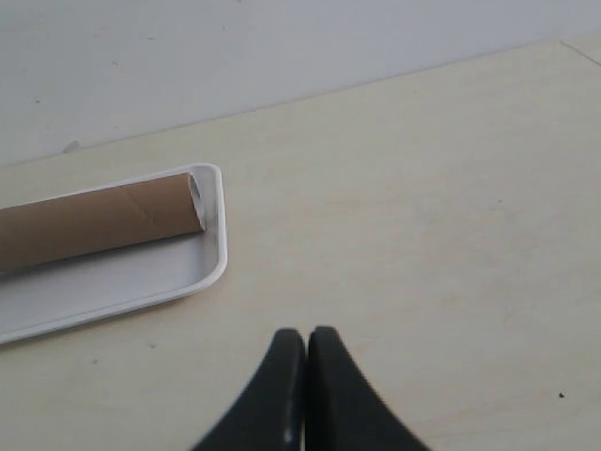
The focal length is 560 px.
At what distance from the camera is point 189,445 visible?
325 mm

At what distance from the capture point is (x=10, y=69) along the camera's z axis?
62.6 centimetres

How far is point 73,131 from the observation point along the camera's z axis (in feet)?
2.239

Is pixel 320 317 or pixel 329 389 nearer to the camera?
pixel 329 389

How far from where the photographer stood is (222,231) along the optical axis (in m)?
0.465

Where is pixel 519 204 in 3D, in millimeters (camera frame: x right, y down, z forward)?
(173, -16, 445)

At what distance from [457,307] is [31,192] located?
48.3 cm

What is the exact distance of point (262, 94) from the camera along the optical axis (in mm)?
689

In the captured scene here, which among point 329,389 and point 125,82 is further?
point 125,82

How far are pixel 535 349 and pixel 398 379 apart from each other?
0.082 meters

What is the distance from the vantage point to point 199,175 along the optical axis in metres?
0.575

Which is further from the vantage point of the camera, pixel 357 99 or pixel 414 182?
pixel 357 99

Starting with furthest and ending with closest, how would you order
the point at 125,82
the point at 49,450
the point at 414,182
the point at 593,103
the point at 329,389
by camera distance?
the point at 125,82, the point at 593,103, the point at 414,182, the point at 49,450, the point at 329,389

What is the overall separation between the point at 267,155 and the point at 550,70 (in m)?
0.335

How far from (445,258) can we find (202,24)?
0.392 m

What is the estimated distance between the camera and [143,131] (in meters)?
0.695

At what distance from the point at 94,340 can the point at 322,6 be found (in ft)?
1.425

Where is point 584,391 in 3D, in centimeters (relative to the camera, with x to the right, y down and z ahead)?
(15.3, 8.9, 30.4)

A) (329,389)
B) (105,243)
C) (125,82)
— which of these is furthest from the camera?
(125,82)

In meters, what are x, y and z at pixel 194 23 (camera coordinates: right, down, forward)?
(-0.116, -0.223, 0.624)

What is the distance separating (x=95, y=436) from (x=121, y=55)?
437 millimetres

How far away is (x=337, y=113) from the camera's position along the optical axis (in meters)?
0.651

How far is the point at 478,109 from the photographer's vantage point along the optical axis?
0.593m
